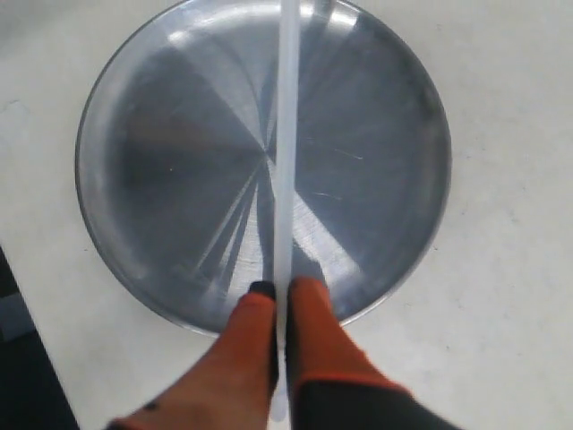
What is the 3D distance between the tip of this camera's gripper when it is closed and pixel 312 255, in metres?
0.190

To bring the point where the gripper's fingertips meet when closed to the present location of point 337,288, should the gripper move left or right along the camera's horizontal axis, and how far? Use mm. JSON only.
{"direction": "right", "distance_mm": 37}

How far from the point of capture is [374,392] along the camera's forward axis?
69 mm

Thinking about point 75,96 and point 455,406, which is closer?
point 455,406

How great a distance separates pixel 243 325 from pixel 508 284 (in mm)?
272

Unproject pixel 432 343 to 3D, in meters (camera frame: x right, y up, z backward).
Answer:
(0.099, -0.098, -0.297)

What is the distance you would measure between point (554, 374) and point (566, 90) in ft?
0.678

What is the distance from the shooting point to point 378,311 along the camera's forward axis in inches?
11.88

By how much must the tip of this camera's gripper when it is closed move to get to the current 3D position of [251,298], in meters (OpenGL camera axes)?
(-0.007, 0.008, 0.018)

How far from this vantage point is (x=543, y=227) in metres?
0.315

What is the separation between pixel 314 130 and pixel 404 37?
10.5cm

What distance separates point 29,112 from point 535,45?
1.283ft

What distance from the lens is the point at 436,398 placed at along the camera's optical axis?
290 mm

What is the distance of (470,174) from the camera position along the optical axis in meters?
0.323

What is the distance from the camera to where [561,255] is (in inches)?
12.22

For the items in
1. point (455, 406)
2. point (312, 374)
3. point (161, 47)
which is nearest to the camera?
point (312, 374)

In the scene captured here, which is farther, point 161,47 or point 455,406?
point 161,47

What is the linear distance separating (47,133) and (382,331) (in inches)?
11.04

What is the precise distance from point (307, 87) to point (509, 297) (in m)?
0.206

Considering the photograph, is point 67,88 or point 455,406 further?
point 67,88

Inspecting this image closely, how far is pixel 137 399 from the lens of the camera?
28.9 cm

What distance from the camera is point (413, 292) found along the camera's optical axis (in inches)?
11.99

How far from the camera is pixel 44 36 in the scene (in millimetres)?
348

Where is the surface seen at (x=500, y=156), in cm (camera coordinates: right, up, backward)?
(15.8, 3.0, -32.6)

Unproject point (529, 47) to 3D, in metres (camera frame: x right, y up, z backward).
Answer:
(0.190, 0.116, -0.347)

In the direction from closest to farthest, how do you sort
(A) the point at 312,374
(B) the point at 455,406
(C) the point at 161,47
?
1. (A) the point at 312,374
2. (B) the point at 455,406
3. (C) the point at 161,47

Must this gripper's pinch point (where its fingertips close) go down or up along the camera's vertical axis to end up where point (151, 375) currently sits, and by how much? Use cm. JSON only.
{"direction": "down", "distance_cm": 8.6}
